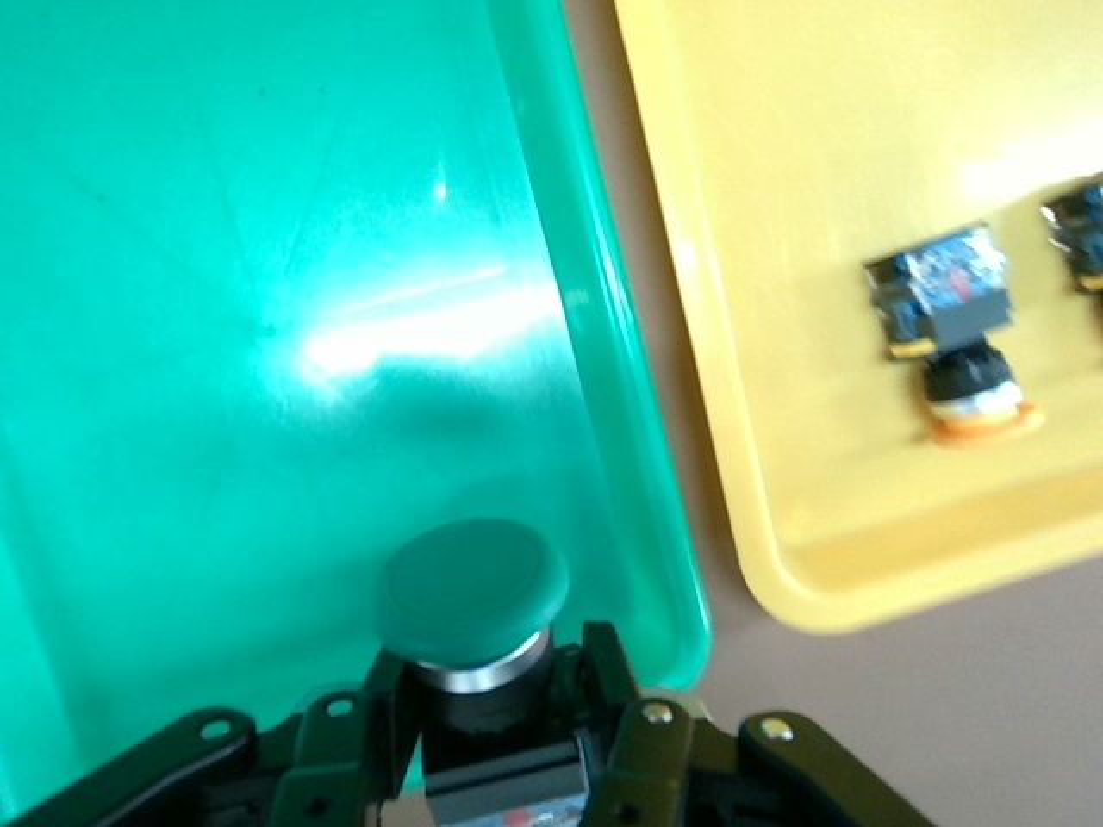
**Let me know whether the green-capped button at column 473, row 586 exceeds 8 cm in width. Answer in JSON.**
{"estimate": false}

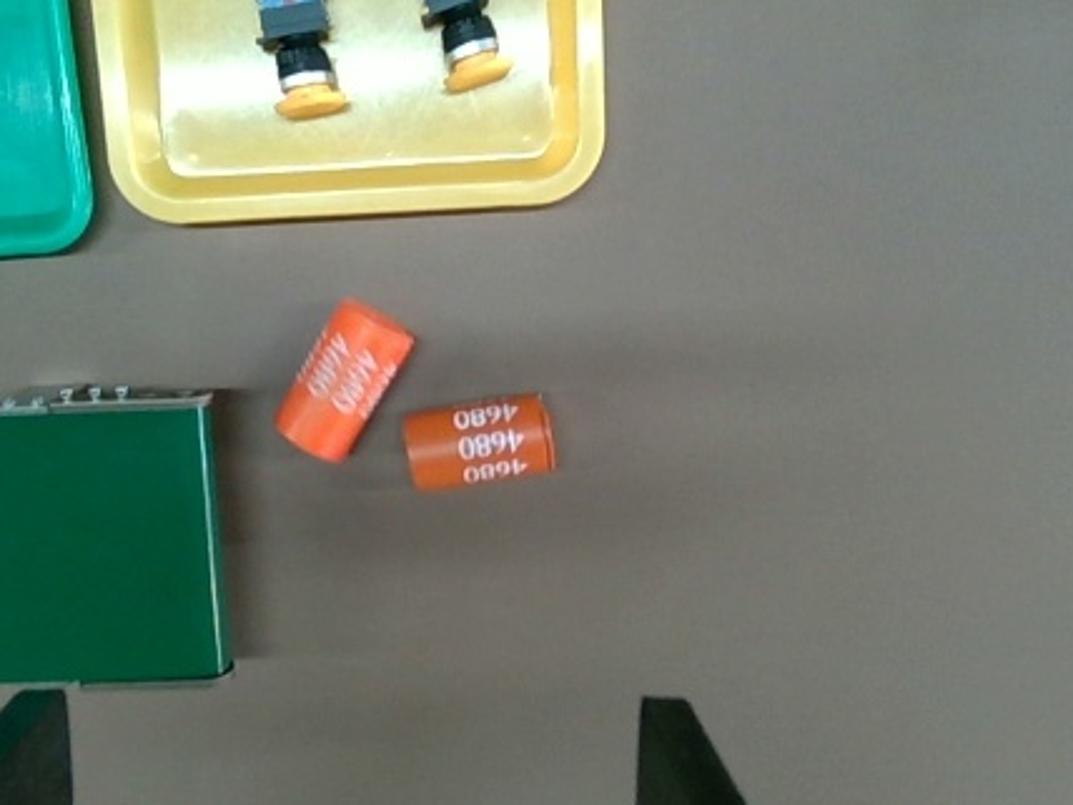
**Let me know whether the orange cylinder at column 352, row 364 exceeds 7 cm in width. Answer in JSON.**
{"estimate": false}

